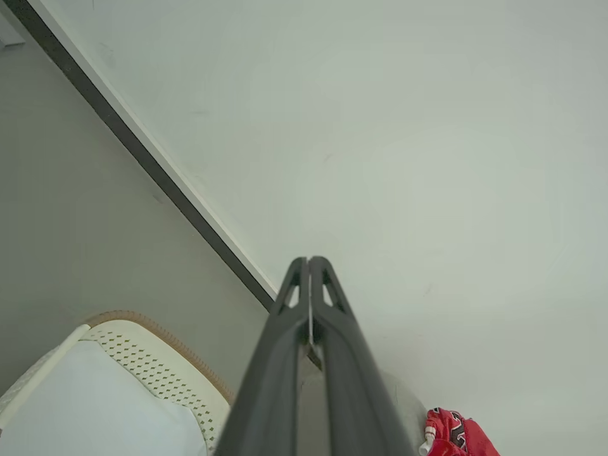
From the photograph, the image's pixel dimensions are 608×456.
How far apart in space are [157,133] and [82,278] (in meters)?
0.335

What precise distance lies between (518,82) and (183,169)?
669 mm

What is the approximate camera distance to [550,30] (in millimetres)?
483

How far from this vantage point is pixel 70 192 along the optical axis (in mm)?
534

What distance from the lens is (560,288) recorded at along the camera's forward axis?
2.394 feet

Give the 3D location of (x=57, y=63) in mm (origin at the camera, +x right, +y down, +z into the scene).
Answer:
(-485, -325, 599)

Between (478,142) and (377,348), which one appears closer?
(478,142)

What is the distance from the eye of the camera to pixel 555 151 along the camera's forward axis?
1.886 ft

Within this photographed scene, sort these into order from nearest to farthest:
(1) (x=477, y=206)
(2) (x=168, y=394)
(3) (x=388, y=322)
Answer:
1. (2) (x=168, y=394)
2. (1) (x=477, y=206)
3. (3) (x=388, y=322)

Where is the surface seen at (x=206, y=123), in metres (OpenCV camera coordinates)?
(-0.197, -0.213, 0.637)

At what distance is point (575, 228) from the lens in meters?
0.647

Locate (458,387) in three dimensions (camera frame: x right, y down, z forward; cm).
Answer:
(50.6, 52.3, 97.8)

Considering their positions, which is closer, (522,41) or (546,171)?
(522,41)

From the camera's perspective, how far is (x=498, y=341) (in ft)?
2.778

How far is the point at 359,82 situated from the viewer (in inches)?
22.13

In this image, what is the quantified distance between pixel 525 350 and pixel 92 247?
3.601ft

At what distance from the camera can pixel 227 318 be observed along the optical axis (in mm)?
749

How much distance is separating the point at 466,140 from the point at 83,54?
751 millimetres

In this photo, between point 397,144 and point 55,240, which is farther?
point 397,144

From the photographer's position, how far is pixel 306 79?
571 millimetres

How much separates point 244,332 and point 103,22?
715 millimetres

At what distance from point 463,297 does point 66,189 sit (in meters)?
0.897

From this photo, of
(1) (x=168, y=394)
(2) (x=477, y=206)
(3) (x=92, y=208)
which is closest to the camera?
(1) (x=168, y=394)
